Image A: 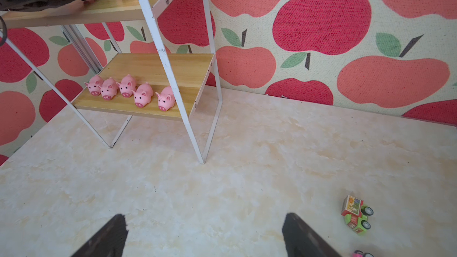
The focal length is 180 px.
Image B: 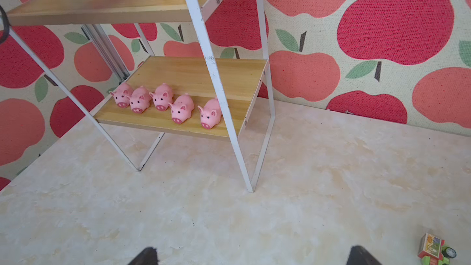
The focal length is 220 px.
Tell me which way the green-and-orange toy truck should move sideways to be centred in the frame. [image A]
left
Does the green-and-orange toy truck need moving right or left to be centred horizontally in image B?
left
